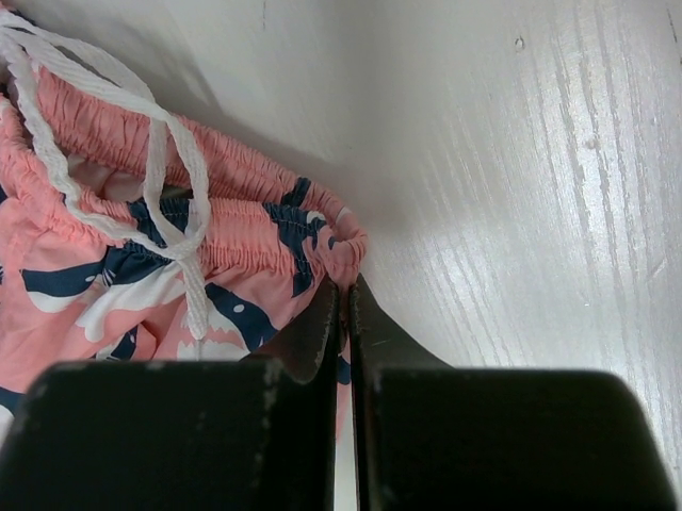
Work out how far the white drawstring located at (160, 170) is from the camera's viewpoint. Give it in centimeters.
Roughly 16.3 centimeters from the viewpoint.
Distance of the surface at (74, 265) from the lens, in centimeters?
About 17.0 centimeters.
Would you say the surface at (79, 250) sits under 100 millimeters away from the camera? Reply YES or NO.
NO
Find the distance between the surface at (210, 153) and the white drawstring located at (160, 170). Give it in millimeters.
Around 21 millimeters, point to point.
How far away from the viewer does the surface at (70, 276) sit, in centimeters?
16.9 centimeters from the camera.
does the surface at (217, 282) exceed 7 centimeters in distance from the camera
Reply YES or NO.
YES
